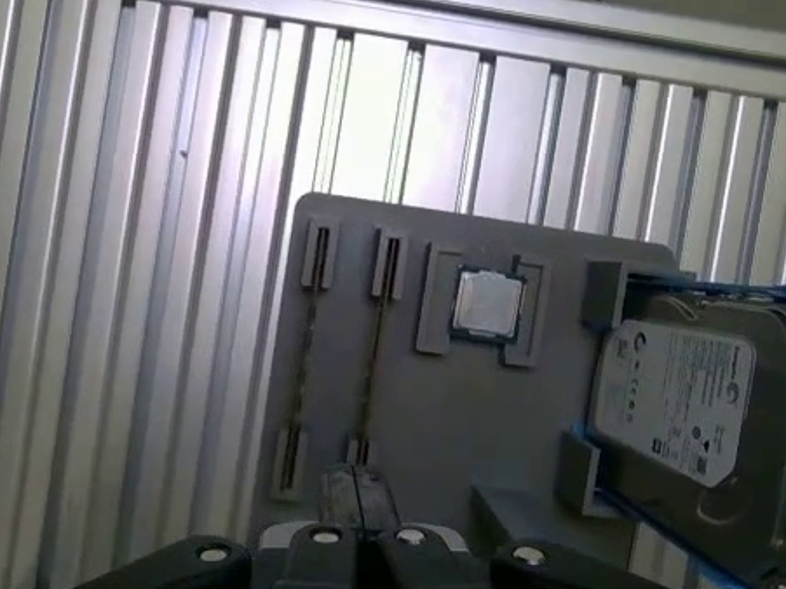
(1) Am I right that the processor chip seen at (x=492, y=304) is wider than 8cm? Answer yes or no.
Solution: No
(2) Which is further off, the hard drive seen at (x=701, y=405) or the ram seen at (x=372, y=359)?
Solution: ram
